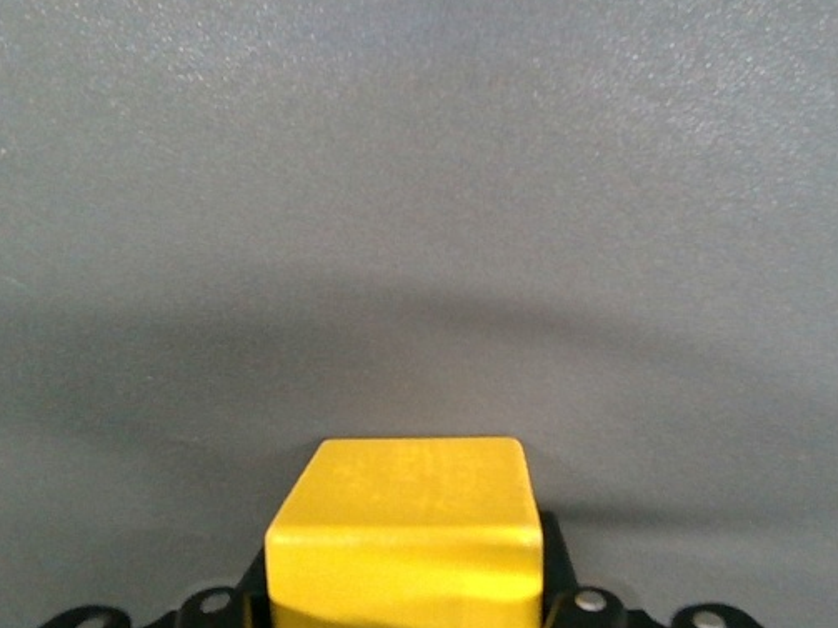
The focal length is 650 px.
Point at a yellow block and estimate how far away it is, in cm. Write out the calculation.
Pixel: (404, 543)
Opposite edges: (269, 580), (540, 580)
Span in pixels = 540 - 269 = 271 px
True span ≈ 4.8 cm
Depth = focal length × true span / span in pixels = 650 × 4.8 / 271 = 11.5 cm
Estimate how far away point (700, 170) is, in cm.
14.9
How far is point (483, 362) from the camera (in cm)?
15.7
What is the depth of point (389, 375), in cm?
15.9
